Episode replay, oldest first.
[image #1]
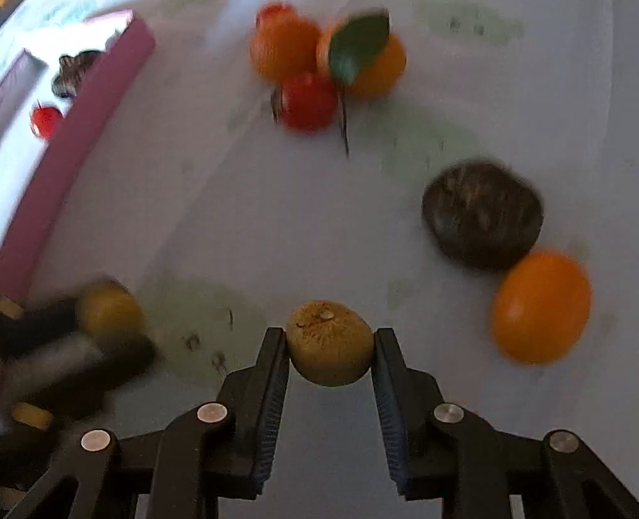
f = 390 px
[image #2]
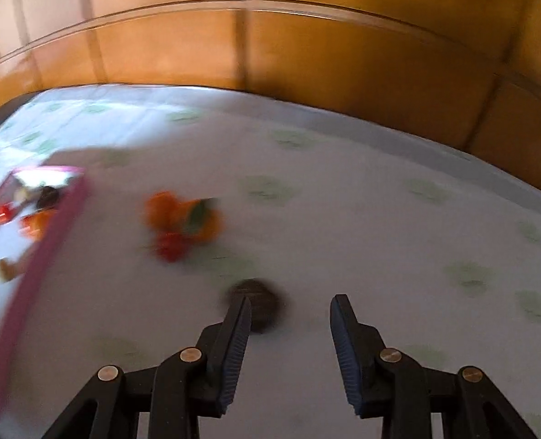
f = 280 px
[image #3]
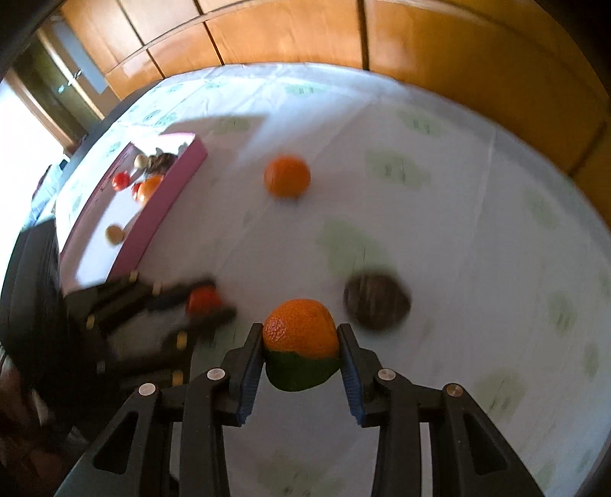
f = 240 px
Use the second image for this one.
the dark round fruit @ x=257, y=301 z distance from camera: 19.7 cm
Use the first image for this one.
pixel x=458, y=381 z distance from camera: 12.9 cm
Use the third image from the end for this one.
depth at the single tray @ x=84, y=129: 19.5 cm
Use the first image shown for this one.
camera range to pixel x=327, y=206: 16.2 cm
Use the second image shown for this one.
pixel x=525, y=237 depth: 26.5 cm
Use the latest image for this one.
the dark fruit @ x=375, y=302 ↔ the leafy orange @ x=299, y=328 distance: 6.4 cm
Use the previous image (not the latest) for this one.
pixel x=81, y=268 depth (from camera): 22.7 cm
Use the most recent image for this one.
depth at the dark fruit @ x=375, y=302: 14.0 cm
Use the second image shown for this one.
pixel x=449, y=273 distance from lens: 23.6 cm
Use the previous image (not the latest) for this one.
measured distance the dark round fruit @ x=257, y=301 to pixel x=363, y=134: 28.3 cm
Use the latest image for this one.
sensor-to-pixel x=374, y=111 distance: 22.9 cm
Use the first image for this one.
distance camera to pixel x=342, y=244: 15.5 cm
